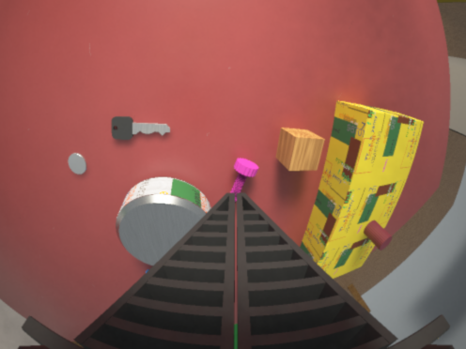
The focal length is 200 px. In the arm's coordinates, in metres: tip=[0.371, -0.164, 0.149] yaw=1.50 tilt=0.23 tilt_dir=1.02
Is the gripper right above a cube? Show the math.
Cube: at (299, 149)
Spot straight below the gripper: (217, 156)
Gap right in the picture ~ 0.058 m
Gap up in the picture ~ 0.011 m
Picture right, in the arm's axes = (cos(yaw), sin(yaw)) = (cos(1.50), sin(1.50)) = (0.071, 0.997)
Picture up, in the arm's axes = (-sin(yaw), cos(yaw)) = (-0.997, 0.071)
Move = gap right * picture right + gap up * picture up = 0.058 * (0.071, 0.997) + 0.011 * (-0.997, 0.071) = (-0.007, 0.059) m
Target = tip + move = (0.371, -0.164) + (-0.007, 0.059) = (0.364, -0.105) m
Distance to move = sqrt((-0.007)**2 + 0.059**2) = 0.059 m
Lined up (within 0.02 m)? 0.059 >= 0.02, so no
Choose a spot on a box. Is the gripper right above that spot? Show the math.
Box: at (359, 183)
Spot straight below the gripper: (217, 156)
Gap right in the picture ~ 0.120 m
Gap up in the picture ~ -0.020 m
Picture right, in the arm's axes = (cos(yaw), sin(yaw)) = (cos(1.50), sin(1.50)) = (0.071, 0.997)
Picture up, in the arm's axes = (-sin(yaw), cos(yaw)) = (-0.997, 0.071)
Move = gap right * picture right + gap up * picture up = 0.120 * (0.071, 0.997) + (-0.020) * (-0.997, 0.071) = (0.028, 0.118) m
Target = tip + move = (0.371, -0.164) + (0.028, 0.118) = (0.399, -0.046) m
Distance to move = sqrt(0.028**2 + 0.118**2) = 0.121 m
Lined up (within 0.02 m)? 0.121 >= 0.02, so no
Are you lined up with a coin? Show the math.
Coin: at (77, 163)
Spot straight below the gripper: (217, 156)
Gap right in the picture ~ -0.126 m
Gap up in the picture ~ 0.006 m, after correcting for the viewing angle (in raw pixels, the point is below the landing spot)
Picture right, in the arm's axes = (cos(yaw), sin(yaw)) = (cos(1.50), sin(1.50)) = (0.071, 0.997)
Picture up, in the arm's axes = (-sin(yaw), cos(yaw)) = (-0.997, 0.071)
Move = gap right * picture right + gap up * picture up = -0.126 * (0.071, 0.997) + 0.006 * (-0.997, 0.071) = (-0.015, -0.125) m
Target = tip + move = (0.371, -0.164) + (-0.015, -0.125) = (0.356, -0.289) m
Distance to move = sqrt((-0.015)**2 + (-0.125)**2) = 0.126 m
Lined up (within 0.02 m)? 0.126 >= 0.02, so no
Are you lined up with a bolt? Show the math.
Bolt: at (245, 171)
Spot straight below the gripper: (217, 156)
Gap right in the picture ~ 0.019 m
Gap up in the picture ~ -0.007 m
Picture right, in the arm's axes = (cos(yaw), sin(yaw)) = (cos(1.50), sin(1.50)) = (0.071, 0.997)
Picture up, in the arm's axes = (-sin(yaw), cos(yaw)) = (-0.997, 0.071)
Move = gap right * picture right + gap up * picture up = 0.019 * (0.071, 0.997) + (-0.007) * (-0.997, 0.071) = (0.008, 0.018) m
Target = tip + move = (0.371, -0.164) + (0.008, 0.018) = (0.379, -0.146) m
Distance to move = sqrt(0.008**2 + 0.018**2) = 0.01970 m
Lined up (within 0.02 m)? 0.01970 < 0.02, so yes
